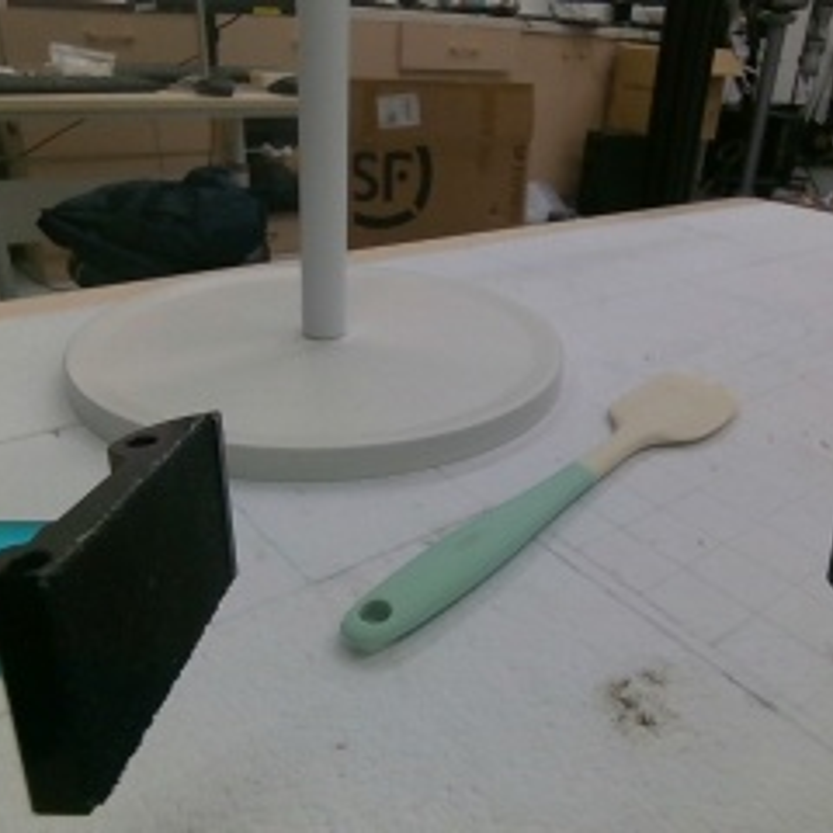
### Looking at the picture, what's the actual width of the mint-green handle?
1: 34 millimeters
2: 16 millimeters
2

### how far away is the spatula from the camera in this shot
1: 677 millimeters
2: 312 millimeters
2

